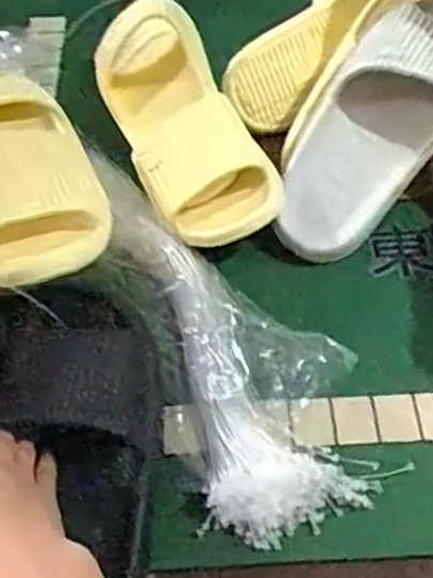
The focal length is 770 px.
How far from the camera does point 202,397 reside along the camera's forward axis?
54.8 cm

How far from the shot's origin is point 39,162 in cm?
63.3

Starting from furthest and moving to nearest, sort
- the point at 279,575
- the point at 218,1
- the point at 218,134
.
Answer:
1. the point at 218,1
2. the point at 218,134
3. the point at 279,575

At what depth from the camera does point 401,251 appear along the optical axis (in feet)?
2.13

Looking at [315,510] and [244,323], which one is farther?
[244,323]

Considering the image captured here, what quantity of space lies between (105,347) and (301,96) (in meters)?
0.32

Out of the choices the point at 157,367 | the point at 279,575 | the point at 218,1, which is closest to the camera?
the point at 279,575

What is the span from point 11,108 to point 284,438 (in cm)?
37.8

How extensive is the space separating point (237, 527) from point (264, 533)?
0.059 ft

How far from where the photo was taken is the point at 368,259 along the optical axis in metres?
0.65

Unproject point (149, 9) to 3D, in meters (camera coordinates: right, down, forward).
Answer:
(-0.062, -0.259, 0.736)

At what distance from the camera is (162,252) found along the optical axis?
2.089 feet

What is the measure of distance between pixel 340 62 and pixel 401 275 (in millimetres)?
198

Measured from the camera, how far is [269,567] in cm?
49.1

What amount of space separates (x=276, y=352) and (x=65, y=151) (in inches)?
9.46

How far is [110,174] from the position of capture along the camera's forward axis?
0.68m

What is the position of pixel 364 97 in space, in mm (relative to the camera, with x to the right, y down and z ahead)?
(123, -159, 648)

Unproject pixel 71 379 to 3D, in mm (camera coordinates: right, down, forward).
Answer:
(-100, 63, 533)

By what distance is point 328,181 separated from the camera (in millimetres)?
642

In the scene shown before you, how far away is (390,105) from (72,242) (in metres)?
0.29

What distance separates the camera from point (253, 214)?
2.061 ft

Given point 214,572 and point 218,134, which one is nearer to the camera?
point 214,572

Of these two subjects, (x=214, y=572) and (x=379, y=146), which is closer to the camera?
(x=214, y=572)
